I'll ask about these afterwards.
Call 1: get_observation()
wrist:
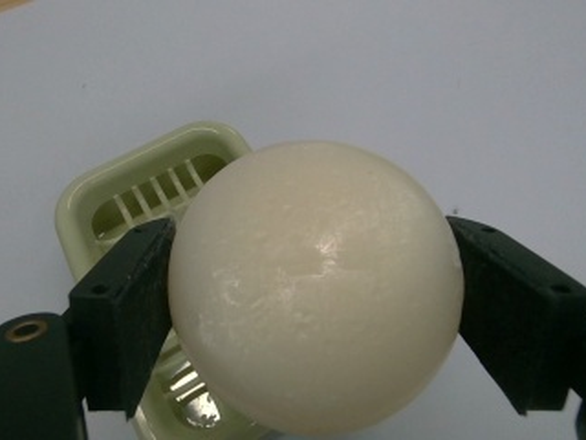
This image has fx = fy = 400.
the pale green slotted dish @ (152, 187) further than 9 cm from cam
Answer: yes
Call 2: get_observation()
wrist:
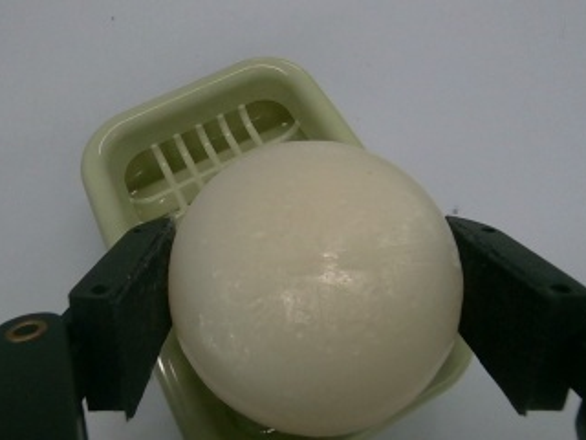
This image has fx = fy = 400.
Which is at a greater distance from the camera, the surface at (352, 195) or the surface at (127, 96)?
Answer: Of the surface at (352, 195) and the surface at (127, 96), the camera is farther from the surface at (127, 96).
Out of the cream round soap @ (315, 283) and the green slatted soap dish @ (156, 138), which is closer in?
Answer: Comparing how far the cream round soap @ (315, 283) and the green slatted soap dish @ (156, 138) are from the camera, the nearer is the cream round soap.
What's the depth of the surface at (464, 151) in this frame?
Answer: Measured from the camera, the surface at (464, 151) is 16.7 cm away.
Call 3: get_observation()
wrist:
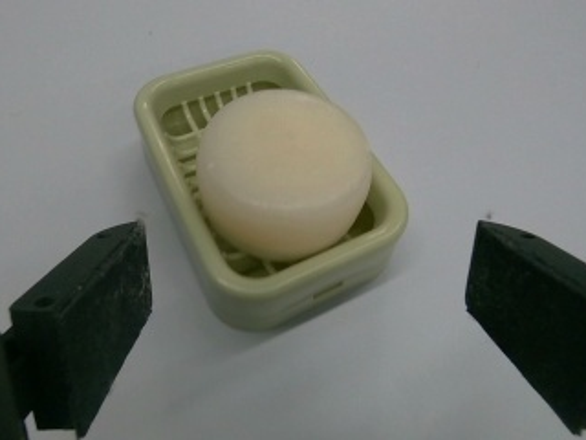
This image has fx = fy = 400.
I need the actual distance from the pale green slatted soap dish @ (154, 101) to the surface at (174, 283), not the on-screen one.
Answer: Taking depth into account, the pale green slatted soap dish @ (154, 101) and the surface at (174, 283) are 8.4 cm apart.
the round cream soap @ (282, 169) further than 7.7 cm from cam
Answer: yes
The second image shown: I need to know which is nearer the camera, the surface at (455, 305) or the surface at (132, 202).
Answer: Looking at the surface at (455, 305) and the surface at (132, 202), the camera sits closer to the surface at (455, 305).
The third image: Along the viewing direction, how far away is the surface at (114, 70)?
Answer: The surface at (114, 70) has a depth from the camera of 23.1 cm.
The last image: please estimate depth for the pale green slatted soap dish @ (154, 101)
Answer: The camera sees the pale green slatted soap dish @ (154, 101) at a depth of 17.9 cm.
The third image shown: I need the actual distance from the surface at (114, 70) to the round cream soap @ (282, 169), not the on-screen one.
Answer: From the surface at (114, 70) to the round cream soap @ (282, 169) it is 15.3 cm.
